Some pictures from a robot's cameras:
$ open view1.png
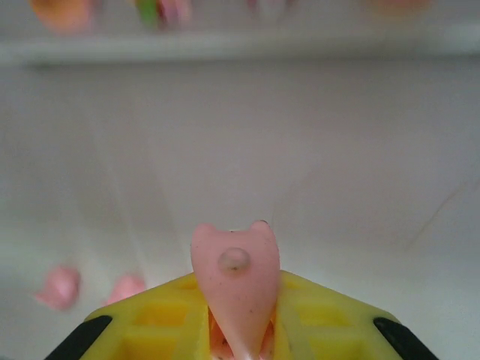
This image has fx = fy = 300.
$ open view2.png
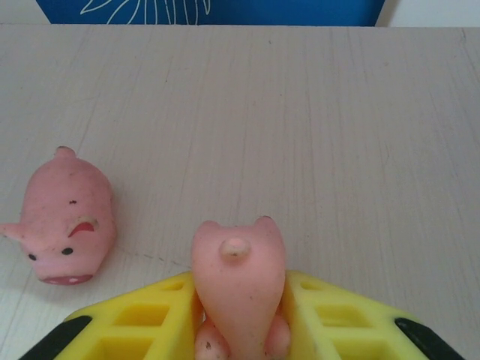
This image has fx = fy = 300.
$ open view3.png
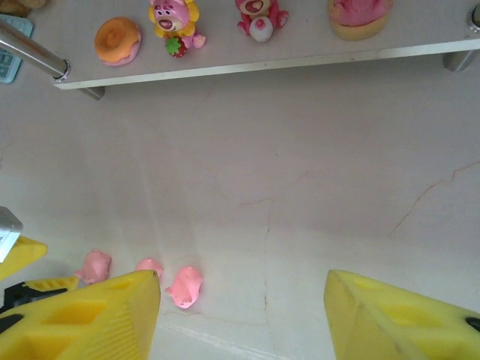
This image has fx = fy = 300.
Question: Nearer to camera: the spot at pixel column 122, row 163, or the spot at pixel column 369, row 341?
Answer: spot at pixel column 369, row 341

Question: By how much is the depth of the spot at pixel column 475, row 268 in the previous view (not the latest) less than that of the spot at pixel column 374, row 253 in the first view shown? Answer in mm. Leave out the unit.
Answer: 161

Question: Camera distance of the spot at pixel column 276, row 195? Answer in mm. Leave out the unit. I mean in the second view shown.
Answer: 126

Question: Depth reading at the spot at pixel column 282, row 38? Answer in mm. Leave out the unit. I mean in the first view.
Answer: 224

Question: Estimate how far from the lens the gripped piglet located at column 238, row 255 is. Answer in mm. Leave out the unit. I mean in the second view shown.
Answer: 73

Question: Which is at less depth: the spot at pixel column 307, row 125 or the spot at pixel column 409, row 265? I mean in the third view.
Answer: spot at pixel column 409, row 265

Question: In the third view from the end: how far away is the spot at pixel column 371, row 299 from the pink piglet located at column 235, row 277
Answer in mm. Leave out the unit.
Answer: 246

